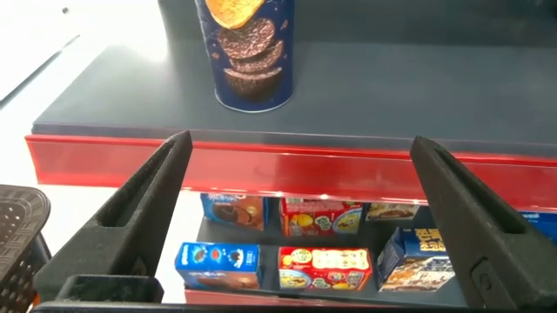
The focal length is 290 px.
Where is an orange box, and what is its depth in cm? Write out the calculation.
Pixel: (314, 268)
Opposite edges: (278, 267), (372, 269)
Span in pixels = √((372 - 278)² + (269 - 267)²) = 94 px
Actual span ≈ 15.3 cm
Distance = focal length · actual span / span in pixels = 290 · 15.3 / 94 = 47.2 cm
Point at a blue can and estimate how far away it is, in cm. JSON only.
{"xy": [246, 25], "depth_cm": 17.5}
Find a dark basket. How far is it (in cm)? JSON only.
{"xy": [23, 203], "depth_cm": 24.4}
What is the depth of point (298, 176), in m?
0.212
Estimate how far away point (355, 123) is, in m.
0.212
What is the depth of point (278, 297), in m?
0.511
